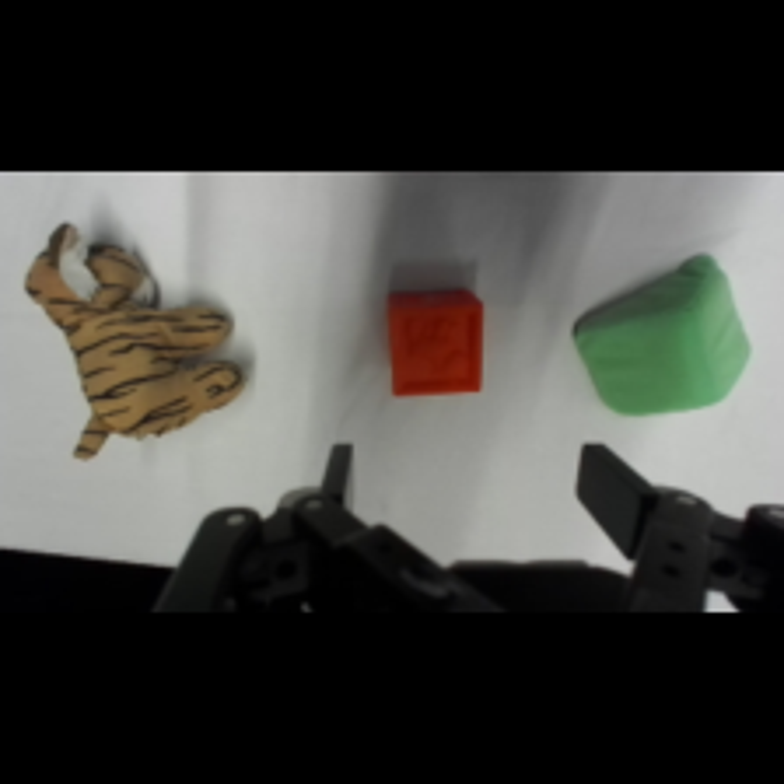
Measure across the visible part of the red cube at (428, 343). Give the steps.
True size: about 5.6 cm
Edge pixels: (390, 343), (481, 343)
Apparent size = 481 - 390 = 91 px
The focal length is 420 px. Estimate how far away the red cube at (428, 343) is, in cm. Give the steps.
Depth = focal length * true size / apparent size = 420 * 5.6 / 91 = 25.8 cm
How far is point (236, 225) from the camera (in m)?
0.285
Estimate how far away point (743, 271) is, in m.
0.290
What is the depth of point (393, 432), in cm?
34.0
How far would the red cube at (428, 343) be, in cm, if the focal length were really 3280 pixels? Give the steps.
Depth = focal length * true size / apparent size = 3280 * 5.6 / 91 = 201.8 cm
